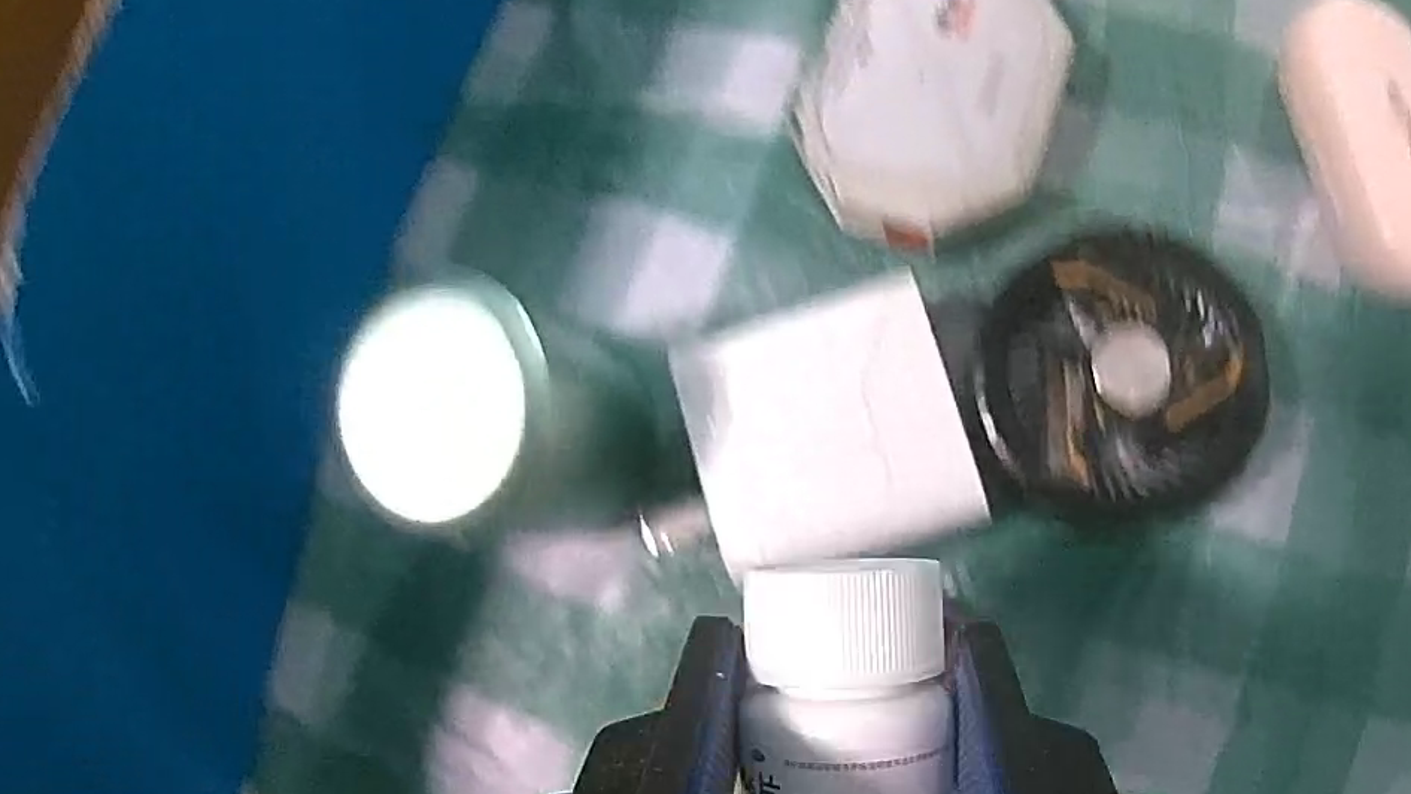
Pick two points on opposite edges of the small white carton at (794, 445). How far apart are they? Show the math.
Physical size ≈ 5.5 cm
Opposite edges: (698, 476), (953, 394)
Size in the image = √((953 − 698)² + (476 − 394)²) = 268 px
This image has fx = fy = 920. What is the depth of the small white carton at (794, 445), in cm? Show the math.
Depth = focal length × physical size / size in the image = 920 × 5.5 / 268 = 18.9 cm
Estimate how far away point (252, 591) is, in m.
0.197
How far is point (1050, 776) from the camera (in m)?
0.084
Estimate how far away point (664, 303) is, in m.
0.224
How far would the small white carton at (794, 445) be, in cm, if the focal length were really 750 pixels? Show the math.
Depth = focal length × physical size / size in the image = 750 × 5.5 / 268 = 15.4 cm
